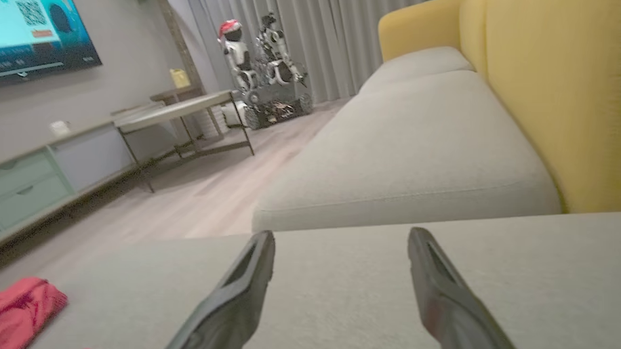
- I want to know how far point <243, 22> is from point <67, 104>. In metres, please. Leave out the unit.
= 2.014
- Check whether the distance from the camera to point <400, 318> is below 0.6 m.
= yes
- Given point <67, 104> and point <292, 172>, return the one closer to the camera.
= point <292, 172>
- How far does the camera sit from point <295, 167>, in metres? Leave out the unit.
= 0.779
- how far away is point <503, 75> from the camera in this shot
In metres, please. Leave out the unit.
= 0.957
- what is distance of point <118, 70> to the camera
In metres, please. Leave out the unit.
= 2.990
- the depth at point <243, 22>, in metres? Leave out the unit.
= 3.871
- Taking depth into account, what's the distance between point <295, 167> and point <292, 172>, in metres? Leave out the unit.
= 0.028
